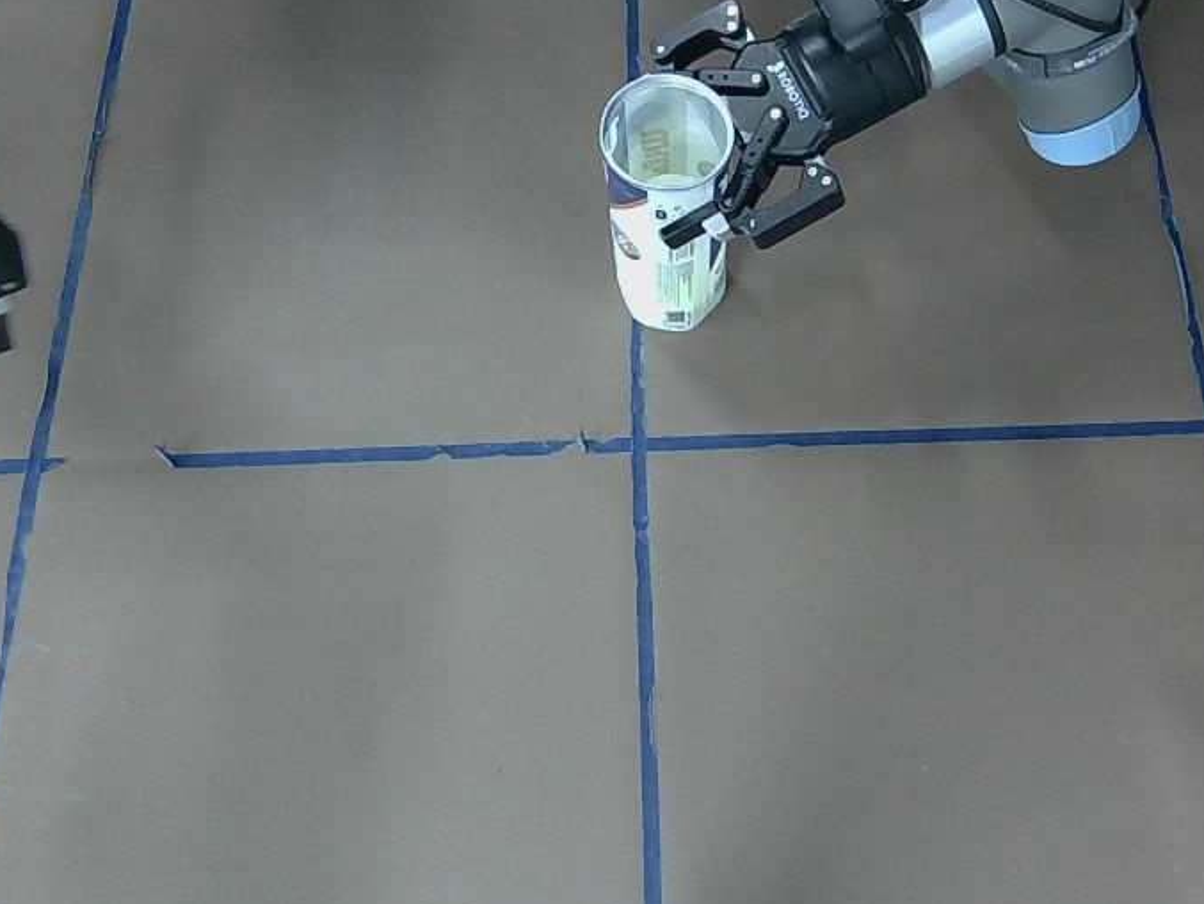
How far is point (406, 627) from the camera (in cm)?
77.9
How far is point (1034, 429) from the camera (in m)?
0.849
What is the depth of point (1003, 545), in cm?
81.7
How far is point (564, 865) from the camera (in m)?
0.726
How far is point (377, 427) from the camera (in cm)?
83.2
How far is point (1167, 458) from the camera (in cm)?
84.6
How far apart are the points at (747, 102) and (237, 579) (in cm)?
44.4
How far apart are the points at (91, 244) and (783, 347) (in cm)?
50.0
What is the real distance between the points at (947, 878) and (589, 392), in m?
0.378
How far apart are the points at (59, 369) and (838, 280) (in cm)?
54.4
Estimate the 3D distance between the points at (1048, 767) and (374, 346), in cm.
52.1
